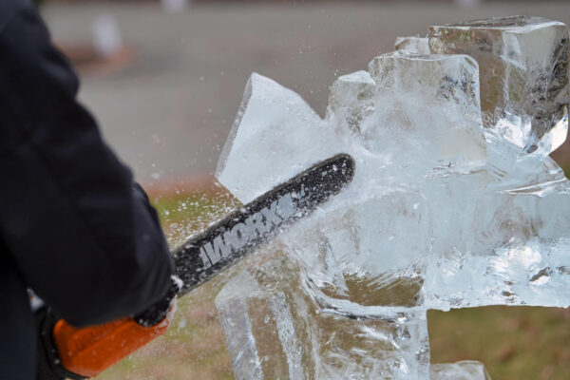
Which one is closer up, the orange chainsaw housing seen at [101, 343] or the large ice block seen at [516, 75]? -> The orange chainsaw housing.
Looking at the large ice block seen at [516, 75], how wide is it, in metres? -> About 0.28 m.
I'm curious how wide the black chainsaw bar seen at [258, 220] is. Use metres. -> About 0.07 m.
What depth would a depth sensor at the camera report for the black chainsaw bar seen at [258, 220], in metres? -> About 1.74 m.
